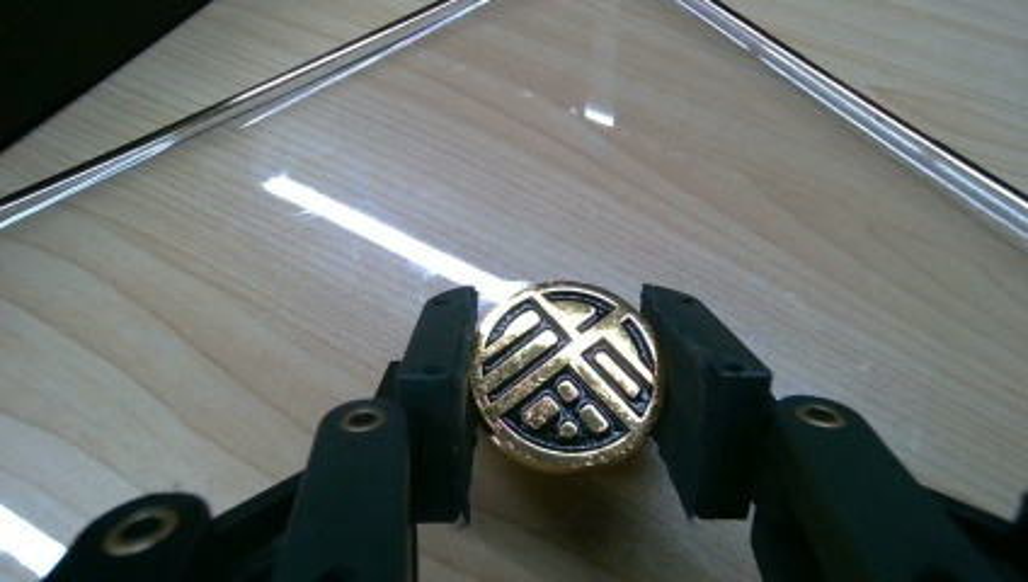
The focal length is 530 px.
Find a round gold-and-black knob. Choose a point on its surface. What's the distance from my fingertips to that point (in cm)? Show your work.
Where the fingertips would meet: pixel (554, 321), depth ≈ 11.2 cm
Round gold-and-black knob: pixel (566, 374), depth ≈ 8.2 cm
Forward = object depth - fingertip depth = 8.2 - 11.2 = -3.0 cm
Right of the fingertips ≈ -0.1 cm
Down from the fingertips ≈ 0.6 cm
Total distance = √(forward² + right² + down²) = √((-3.0)² + (-0.1)² + 0.6²) = 3.1 cm
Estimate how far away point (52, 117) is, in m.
0.15
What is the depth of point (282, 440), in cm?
11.0
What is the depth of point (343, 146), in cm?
14.8
